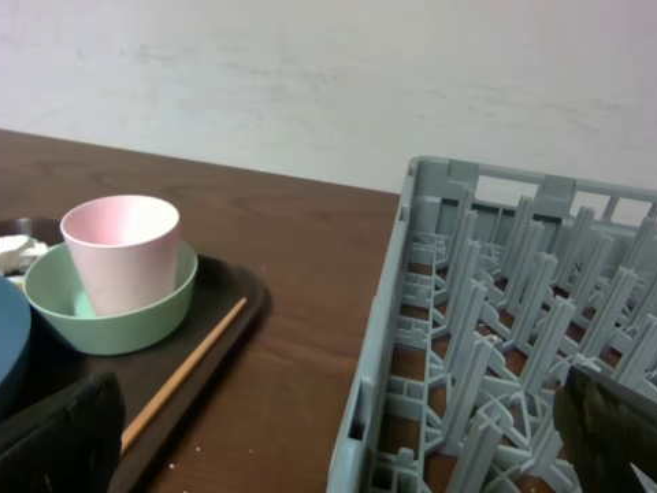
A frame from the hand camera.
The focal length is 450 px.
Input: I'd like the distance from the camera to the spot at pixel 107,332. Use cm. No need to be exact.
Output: It's about 30 cm away.
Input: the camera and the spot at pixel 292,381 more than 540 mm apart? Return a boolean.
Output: false
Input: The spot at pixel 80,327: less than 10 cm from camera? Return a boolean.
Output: false
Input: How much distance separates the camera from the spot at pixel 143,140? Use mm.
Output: Close to 679 mm.
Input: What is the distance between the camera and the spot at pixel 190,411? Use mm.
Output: It's roughly 284 mm from the lens.
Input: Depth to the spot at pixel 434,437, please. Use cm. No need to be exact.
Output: I'd estimate 27 cm.
